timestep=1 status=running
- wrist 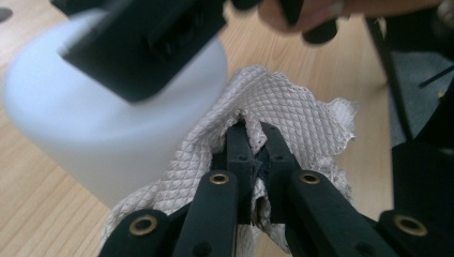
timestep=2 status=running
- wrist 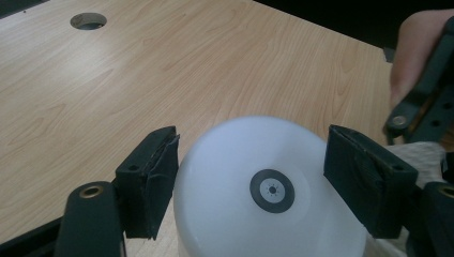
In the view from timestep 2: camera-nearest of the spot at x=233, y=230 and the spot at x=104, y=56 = the spot at x=233, y=230
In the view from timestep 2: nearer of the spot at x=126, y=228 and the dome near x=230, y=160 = the spot at x=126, y=228
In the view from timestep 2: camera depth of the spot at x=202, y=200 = 9.3cm
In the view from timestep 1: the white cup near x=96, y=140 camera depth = 7.1cm
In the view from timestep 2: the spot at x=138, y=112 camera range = 26.0cm
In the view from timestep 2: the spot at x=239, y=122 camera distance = 11.7cm
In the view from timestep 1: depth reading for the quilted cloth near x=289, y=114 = 9.5cm
